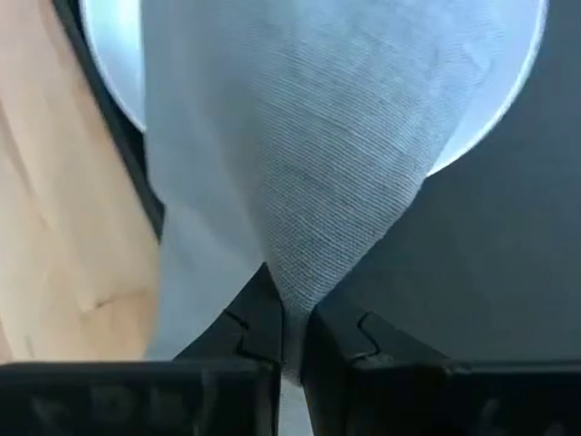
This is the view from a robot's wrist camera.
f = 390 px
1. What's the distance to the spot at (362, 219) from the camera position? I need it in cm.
Roughly 10.0 centimeters
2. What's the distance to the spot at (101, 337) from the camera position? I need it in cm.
Roughly 22.5 centimeters
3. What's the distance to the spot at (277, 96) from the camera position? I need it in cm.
Roughly 10.7 centimeters
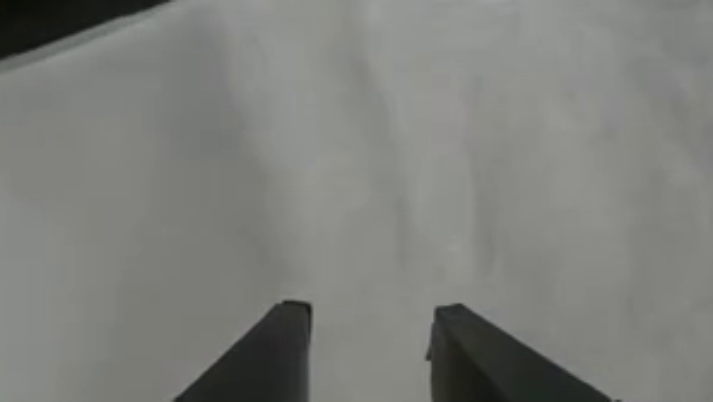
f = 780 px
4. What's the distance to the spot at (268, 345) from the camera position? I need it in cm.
Roughly 8.9 centimeters
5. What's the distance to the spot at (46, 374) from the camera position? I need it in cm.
Roughly 15.8 centimeters
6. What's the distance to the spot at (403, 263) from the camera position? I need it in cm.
Roughly 15.2 centimeters
